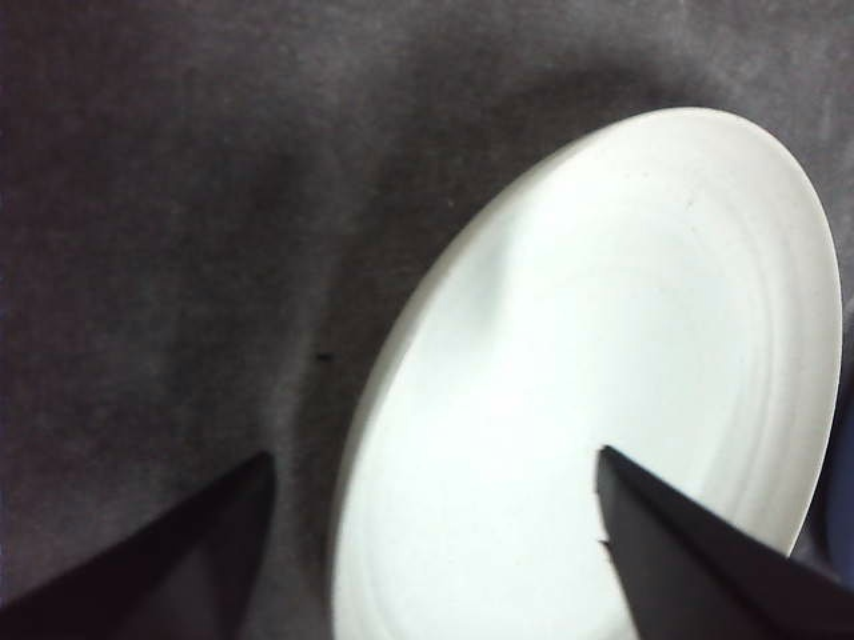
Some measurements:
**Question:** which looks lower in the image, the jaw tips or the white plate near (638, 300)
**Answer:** The jaw tips

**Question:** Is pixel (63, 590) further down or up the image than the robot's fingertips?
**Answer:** Down

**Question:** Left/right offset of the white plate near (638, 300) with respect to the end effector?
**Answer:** 6.1 centimeters to the right

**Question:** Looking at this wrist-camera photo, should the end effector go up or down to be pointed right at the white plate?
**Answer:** Up

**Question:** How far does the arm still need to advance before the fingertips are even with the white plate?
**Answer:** Approximately 7.1 centimeters

